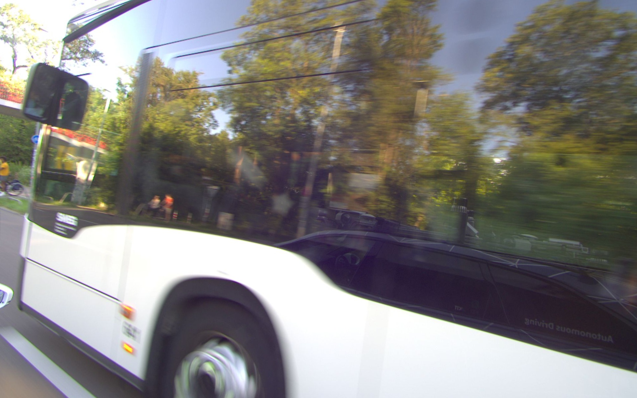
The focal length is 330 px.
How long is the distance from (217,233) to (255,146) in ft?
1.98

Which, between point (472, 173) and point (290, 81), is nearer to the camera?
point (472, 173)

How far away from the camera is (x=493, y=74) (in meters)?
1.12

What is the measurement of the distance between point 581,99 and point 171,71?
2126mm

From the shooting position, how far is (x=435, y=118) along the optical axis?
47.5 inches

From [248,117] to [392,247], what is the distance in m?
1.69

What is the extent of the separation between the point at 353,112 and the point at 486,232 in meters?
0.66

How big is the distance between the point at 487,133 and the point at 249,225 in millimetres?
1636

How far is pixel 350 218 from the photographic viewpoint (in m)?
2.01

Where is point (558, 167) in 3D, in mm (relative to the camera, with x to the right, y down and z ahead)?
(738, -119, 1011)

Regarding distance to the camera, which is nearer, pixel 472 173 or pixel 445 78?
pixel 472 173

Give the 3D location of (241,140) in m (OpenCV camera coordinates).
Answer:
(-0.49, -0.40, 2.03)

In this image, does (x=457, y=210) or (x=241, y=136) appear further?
(x=241, y=136)

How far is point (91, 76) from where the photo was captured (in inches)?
97.3

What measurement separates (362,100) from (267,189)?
1.05 metres

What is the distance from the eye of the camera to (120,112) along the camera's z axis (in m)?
2.68

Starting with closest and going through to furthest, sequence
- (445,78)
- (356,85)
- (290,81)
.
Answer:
(445,78) → (356,85) → (290,81)

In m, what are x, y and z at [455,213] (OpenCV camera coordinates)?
(0.48, 0.02, 1.16)

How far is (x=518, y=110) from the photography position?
107 cm

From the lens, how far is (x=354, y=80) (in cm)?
137

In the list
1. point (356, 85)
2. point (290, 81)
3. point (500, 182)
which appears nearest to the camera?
point (500, 182)

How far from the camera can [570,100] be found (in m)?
1.01

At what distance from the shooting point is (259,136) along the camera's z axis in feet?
7.18
